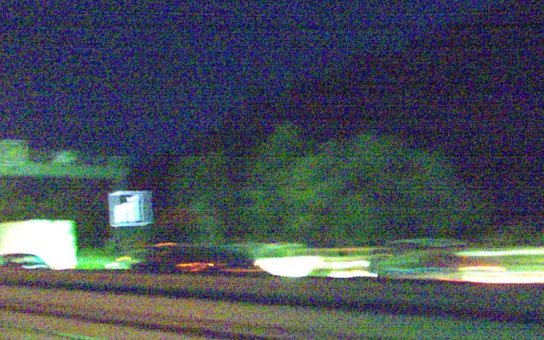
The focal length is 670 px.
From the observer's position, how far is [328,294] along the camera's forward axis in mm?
3258

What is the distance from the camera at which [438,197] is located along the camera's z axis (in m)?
35.4

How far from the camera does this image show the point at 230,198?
152 ft

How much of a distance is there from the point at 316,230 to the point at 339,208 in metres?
1.98

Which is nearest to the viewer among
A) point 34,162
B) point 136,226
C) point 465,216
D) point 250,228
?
point 465,216

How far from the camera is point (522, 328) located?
230 centimetres

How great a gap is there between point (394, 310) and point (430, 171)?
3487 centimetres

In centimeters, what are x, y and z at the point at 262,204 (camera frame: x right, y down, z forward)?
(-52, 219, 4257)

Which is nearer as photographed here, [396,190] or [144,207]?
[396,190]

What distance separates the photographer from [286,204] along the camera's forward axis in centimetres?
3949

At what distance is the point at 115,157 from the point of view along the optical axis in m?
51.1

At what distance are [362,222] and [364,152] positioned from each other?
13.7ft

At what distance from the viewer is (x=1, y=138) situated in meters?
45.3

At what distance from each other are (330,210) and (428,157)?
254 inches

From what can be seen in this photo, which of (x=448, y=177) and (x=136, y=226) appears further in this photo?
(x=136, y=226)

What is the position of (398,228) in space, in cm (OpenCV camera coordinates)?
(706, 317, 3662)

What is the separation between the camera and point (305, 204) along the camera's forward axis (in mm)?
39016

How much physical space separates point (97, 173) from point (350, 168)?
19.9 meters

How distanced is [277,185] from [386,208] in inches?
304

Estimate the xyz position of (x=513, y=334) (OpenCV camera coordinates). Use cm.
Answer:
(87, 57, 231)

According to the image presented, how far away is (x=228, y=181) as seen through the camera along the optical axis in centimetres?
4910

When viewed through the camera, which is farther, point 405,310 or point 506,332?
point 405,310

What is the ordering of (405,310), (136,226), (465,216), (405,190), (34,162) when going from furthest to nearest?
(136,226) → (34,162) → (465,216) → (405,190) → (405,310)
